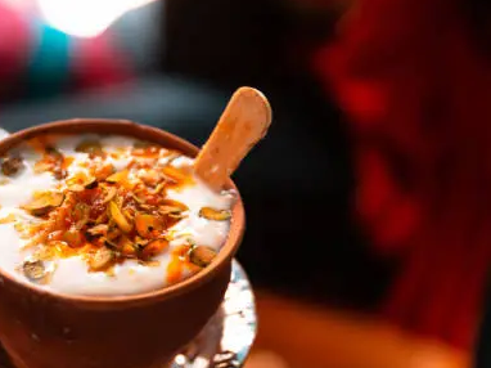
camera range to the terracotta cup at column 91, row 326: 32.6 cm
